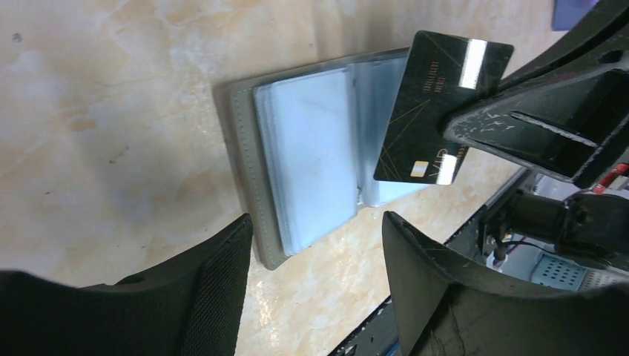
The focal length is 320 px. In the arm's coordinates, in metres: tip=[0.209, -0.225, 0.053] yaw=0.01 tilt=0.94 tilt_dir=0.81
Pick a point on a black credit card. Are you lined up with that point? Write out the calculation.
Black credit card: at (455, 64)
Going straight down, the gripper lands at: (284, 205)
Error right in the picture ≈ 0.067 m
Error up in the picture ≈ 0.070 m
Picture right, in the arm's axes = (cos(yaw), sin(yaw)) = (cos(0.01), sin(0.01)) = (1.000, 0.010)
Picture up, in the arm's axes = (-sin(yaw), cos(yaw)) = (-0.010, 1.000)
Move = error right · picture right + error up · picture up = 0.067 · (1.000, 0.010) + 0.070 · (-0.010, 1.000) = (0.066, 0.071) m
Goal = tip + move = (0.209, -0.225) + (0.066, 0.071) = (0.275, -0.154) m
Distance to move = √(0.066² + 0.071²) = 0.097 m
Lined up (within 0.02 m)? 0.097 ≥ 0.02, so no
